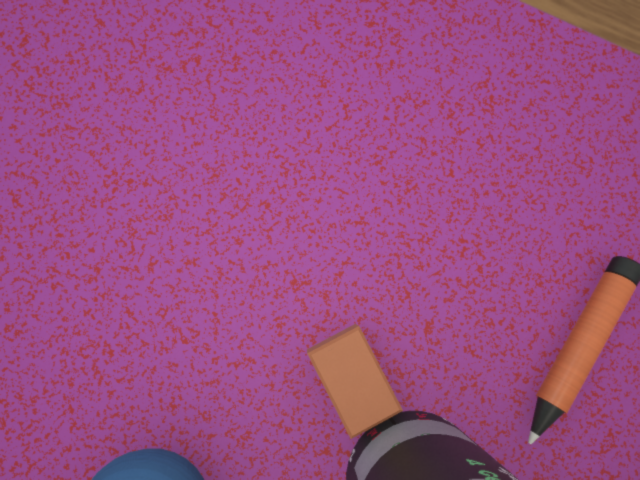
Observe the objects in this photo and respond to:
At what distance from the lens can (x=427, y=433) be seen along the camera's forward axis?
0.21m

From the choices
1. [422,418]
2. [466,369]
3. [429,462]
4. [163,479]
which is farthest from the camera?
[466,369]

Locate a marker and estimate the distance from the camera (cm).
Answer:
(584, 343), 25.2 cm

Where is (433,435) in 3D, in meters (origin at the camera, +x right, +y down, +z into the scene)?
(0.046, 0.079, 0.211)

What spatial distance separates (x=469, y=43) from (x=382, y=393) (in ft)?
0.61

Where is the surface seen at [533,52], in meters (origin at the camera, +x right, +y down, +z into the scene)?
(0.114, -0.100, 0.281)

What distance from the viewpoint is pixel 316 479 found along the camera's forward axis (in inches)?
10.03

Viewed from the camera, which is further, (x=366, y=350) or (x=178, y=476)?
(x=366, y=350)

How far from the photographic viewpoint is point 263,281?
26.3 centimetres

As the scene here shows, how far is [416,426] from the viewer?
227 millimetres

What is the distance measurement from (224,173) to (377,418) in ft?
0.46

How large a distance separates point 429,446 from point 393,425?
40 millimetres

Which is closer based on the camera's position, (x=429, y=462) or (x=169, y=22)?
(x=429, y=462)

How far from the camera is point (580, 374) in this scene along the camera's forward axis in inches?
9.82

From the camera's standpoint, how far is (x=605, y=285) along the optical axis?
258mm

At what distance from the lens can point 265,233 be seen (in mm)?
266

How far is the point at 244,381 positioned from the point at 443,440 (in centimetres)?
10.1

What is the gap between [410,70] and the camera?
0.28 metres
